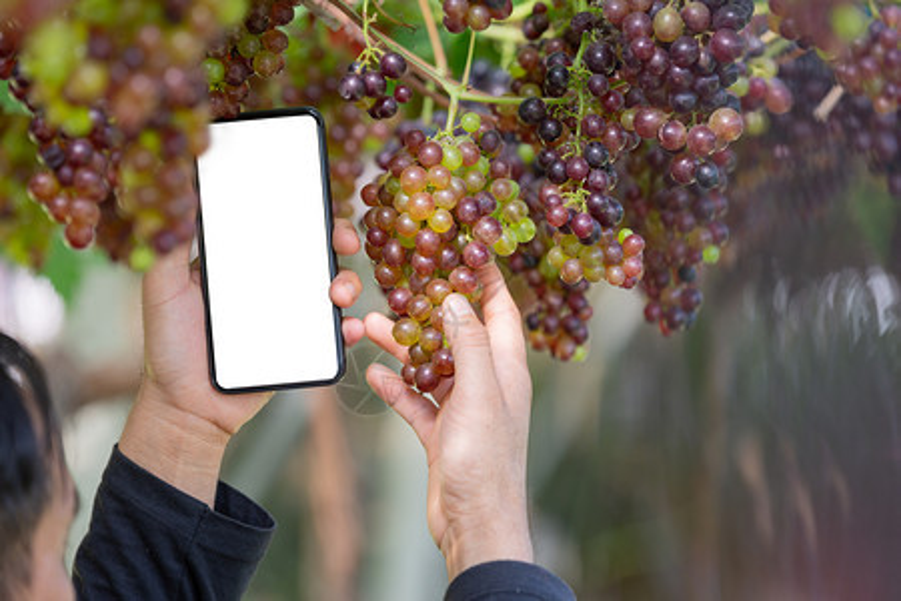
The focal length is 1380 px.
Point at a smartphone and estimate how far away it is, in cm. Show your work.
Pixel: (269, 253)
Edges: (263, 113), (275, 389)
Size in the image = √((275 − 263)² + (389 − 113)²) = 276 px
Real size ≈ 14.6 cm
Depth = focal length × real size ÷ size in the image = 1380 × 14.6 ÷ 276 = 73.0 cm
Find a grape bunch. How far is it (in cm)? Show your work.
Pixel: (439, 233)
Edges: (407, 381), (469, 113)
Size in the image = √((469 − 407)² + (381 − 113)²) = 275 px
Real size ≈ 14.1 cm
Depth = focal length × real size ÷ size in the image = 1380 × 14.1 ÷ 275 = 70.8 cm
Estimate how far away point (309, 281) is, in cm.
73.0
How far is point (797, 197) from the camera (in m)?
0.972
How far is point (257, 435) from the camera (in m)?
1.076
